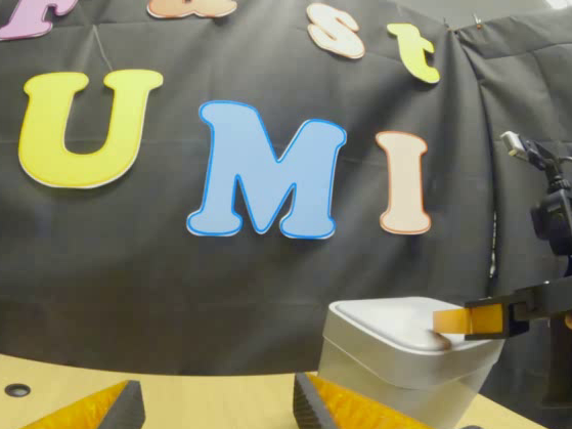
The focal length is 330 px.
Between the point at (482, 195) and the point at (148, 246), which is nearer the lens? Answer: the point at (148, 246)
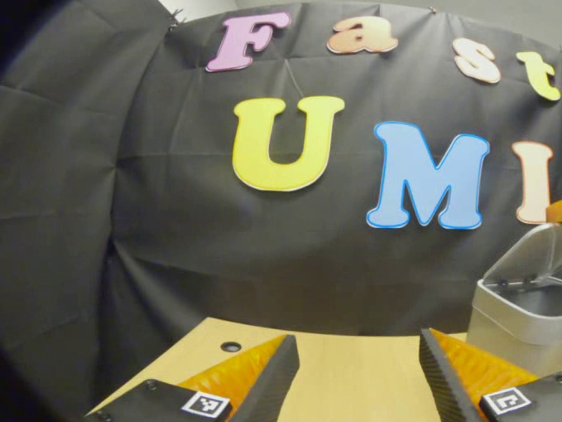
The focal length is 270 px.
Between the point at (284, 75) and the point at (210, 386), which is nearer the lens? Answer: the point at (210, 386)
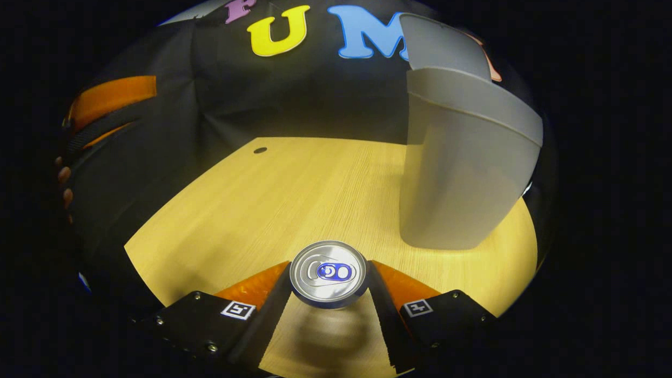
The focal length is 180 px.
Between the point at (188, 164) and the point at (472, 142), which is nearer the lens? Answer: the point at (472, 142)
